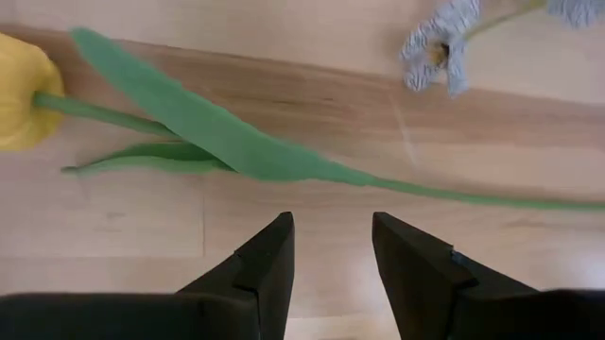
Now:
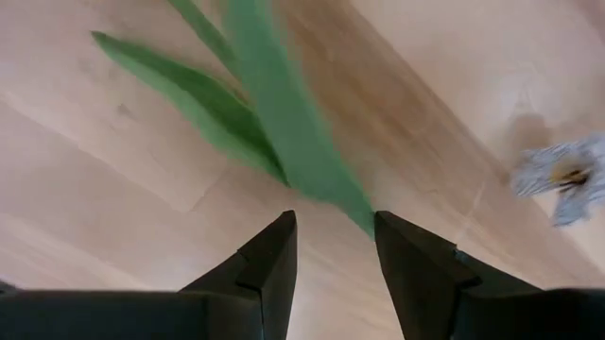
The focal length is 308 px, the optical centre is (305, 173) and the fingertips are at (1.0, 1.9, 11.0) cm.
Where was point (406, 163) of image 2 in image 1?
[320, 122]
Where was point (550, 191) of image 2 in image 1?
[438, 70]
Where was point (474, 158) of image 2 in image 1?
[366, 85]
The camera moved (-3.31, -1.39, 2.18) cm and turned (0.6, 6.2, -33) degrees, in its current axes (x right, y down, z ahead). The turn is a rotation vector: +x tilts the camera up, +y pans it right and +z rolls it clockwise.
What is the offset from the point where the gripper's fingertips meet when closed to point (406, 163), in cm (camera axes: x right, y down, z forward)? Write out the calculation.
Match in image 1: (320, 122)
Lens distortion: small
With the camera's turn undone = (320, 122) rotated by (-0.6, -6.2, 33) degrees = (313, 132)
Shift in x = 313 - 406 = -93 px
Pixels from centre = 313 - 305 = 8 px
Depth = (focal length × move right - pixels from centre × move ahead) / shift = (308 × (-3.31) - 8 × 2.18) / (-93) = (-1019.48 - 17.44) / (-93) = -1036.92 / (-93) = 11.1 cm
Right of the camera = (x - centre x) × depth / focal length = (406 - 305) × 11.1 / 308 = 3.6 cm
Down from the camera = (y - centre y) × depth / focal length = (163 - 173) × 11.1 / 308 = -0.4 cm
From the fingertips = (right, down, depth) - fingertips = (3.6, -0.4, 11.1) - (1.0, 1.9, 11.0) = (2.6, -2.3, 0.1) cm
Is that point where the fingertips would close? no
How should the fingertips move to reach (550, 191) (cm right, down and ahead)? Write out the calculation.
Match in image 1: (438, 70)
Lens distortion: small
With the camera's turn undone = (438, 70) rotated by (-0.6, -6.2, 33) degrees = (433, 154)
Shift in x = 433 - 550 = -117 px
Pixels from centre = 433 - 305 = 128 px
Depth = (focal length × move right - pixels from centre × move ahead) / shift = (308 × (-3.31) - 128 × 2.18) / (-117) = (-1019.48 - 279.04) / (-117) = -1298.52 / (-117) = 11.1 cm
Right of the camera ≈ 9.0 cm
Down from the camera ≈ 0.7 cm
From the fingertips = (right, down, depth) - fingertips = (9.0, 0.7, 11.1) - (1.0, 1.9, 11.0) = (8.0, -1.2, 0.1) cm
Is that point where the fingertips would close? no
